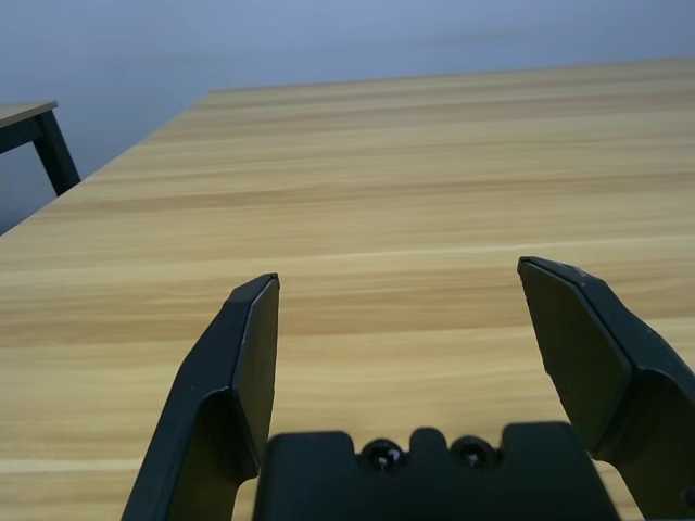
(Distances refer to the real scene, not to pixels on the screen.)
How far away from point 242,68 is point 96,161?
349 millimetres

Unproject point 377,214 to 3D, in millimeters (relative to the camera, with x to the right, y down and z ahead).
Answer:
(23, -36, 326)

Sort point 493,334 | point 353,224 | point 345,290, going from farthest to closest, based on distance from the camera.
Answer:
1. point 353,224
2. point 345,290
3. point 493,334

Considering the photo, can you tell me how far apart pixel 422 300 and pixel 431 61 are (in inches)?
22.98

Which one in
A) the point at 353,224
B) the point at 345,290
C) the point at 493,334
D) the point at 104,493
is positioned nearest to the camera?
the point at 104,493

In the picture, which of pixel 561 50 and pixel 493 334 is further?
pixel 561 50

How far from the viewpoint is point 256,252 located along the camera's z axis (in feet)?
0.96

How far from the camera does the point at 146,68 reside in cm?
73.5

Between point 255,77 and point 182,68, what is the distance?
0.13 m

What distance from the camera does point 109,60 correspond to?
73.3 centimetres

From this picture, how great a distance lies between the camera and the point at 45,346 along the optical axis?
224 mm

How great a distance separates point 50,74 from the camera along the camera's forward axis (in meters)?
0.75

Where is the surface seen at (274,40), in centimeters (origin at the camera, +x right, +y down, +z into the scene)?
(-11.9, -36.1, 69.7)

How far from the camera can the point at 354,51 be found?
69.5 cm

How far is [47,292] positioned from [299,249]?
0.525ft

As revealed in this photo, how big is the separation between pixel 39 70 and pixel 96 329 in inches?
29.66

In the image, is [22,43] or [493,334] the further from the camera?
[22,43]

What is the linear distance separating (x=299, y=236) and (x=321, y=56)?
50.9 centimetres

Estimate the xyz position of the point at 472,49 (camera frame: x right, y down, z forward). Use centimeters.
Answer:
(20.1, -34.0, 68.2)

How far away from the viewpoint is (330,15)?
67.2cm

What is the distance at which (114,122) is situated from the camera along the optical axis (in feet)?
2.57

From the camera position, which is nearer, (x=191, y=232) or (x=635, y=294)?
(x=635, y=294)

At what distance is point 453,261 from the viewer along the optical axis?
10.45 inches
